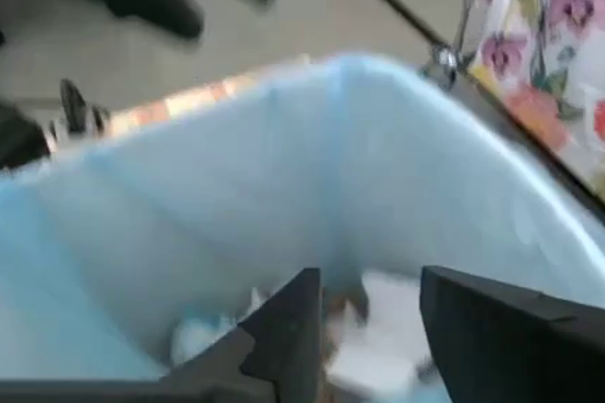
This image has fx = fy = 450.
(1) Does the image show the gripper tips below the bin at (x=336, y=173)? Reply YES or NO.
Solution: YES.
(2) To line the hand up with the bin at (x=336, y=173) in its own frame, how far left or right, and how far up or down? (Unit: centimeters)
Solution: Move the gripper 0.6 cm to the left and 2.1 cm down.
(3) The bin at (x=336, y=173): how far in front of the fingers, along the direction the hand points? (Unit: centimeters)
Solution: 16.5 cm more.
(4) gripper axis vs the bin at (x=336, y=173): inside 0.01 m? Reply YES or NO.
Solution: NO
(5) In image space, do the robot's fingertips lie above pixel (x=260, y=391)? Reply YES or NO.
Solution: YES.
